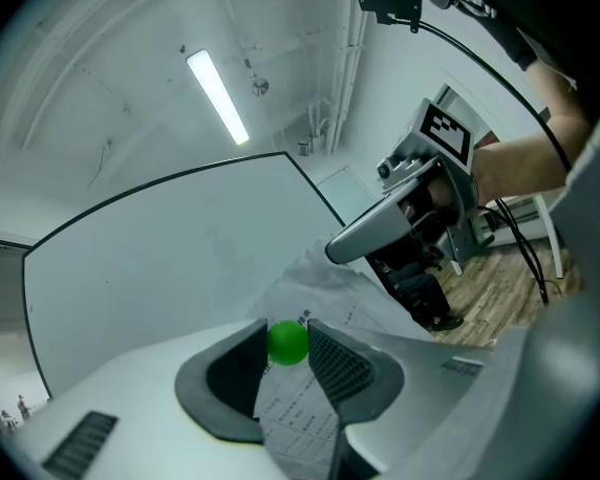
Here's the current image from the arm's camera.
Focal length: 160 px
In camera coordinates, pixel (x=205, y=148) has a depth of 83.9 inches.
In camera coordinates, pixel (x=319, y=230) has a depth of 22.0 inches.
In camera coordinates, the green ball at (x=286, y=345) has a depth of 4.1 inches.
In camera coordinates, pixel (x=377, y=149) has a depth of 103.6 inches.
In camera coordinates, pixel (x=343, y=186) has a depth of 122.6 inches.
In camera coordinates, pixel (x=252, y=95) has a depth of 68.7 inches.
